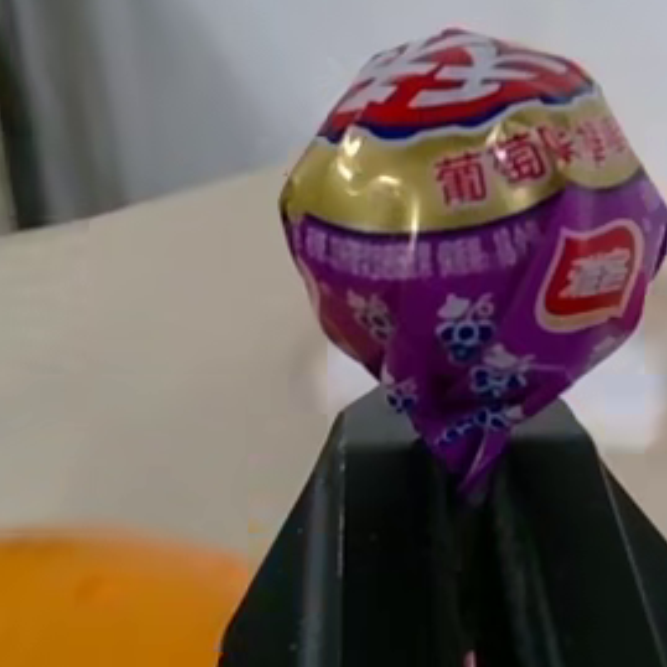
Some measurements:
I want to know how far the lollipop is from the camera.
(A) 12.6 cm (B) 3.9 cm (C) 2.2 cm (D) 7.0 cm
D
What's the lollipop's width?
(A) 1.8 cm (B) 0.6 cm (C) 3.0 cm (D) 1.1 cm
C
